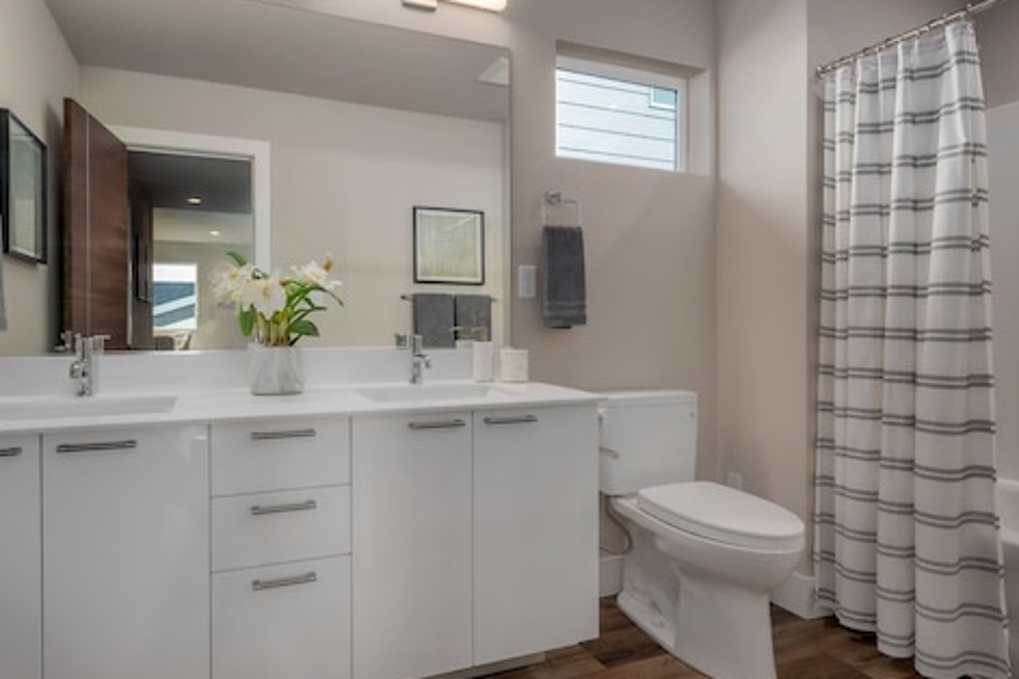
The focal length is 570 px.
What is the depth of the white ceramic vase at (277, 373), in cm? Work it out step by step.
Edges: (251, 369), (303, 369)
True span ≈ 16.2 cm
Apparent span = 303 − 251 = 52 px
Distance = focal length × true span / apparent span = 570 × 16.2 / 52 = 177.6 cm
